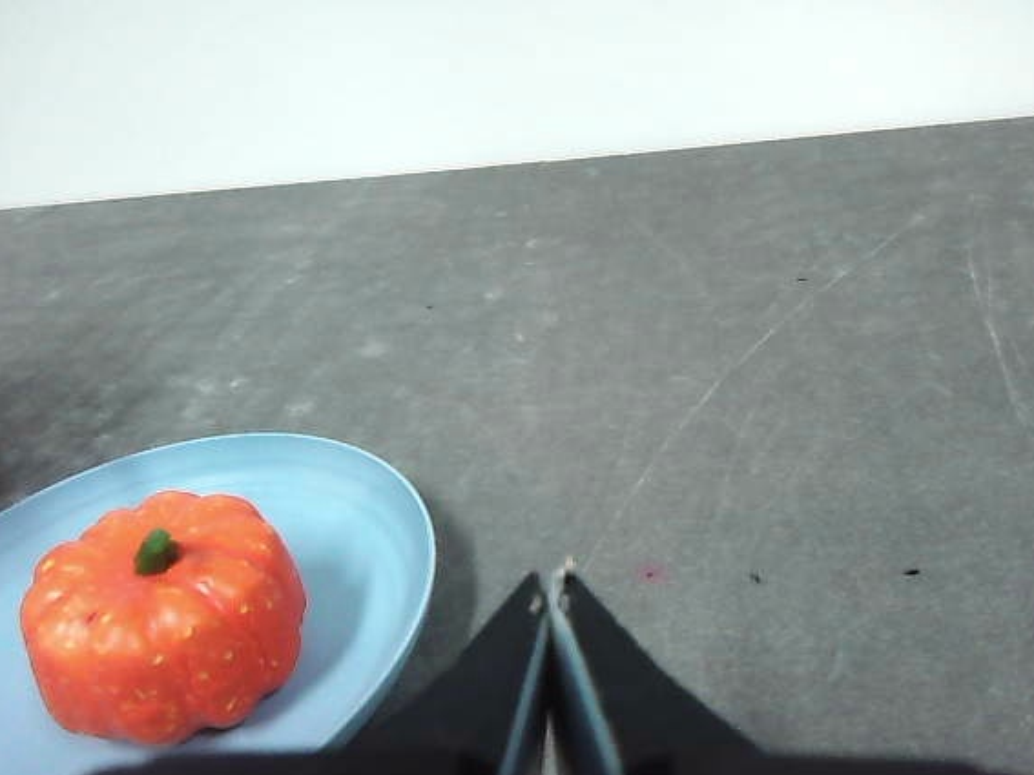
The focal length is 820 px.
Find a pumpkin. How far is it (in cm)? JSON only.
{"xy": [163, 615], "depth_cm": 23.3}
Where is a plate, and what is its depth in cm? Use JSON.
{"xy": [363, 529], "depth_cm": 32.9}
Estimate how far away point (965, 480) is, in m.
0.323
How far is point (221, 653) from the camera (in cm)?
23.8
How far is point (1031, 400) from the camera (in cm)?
36.3
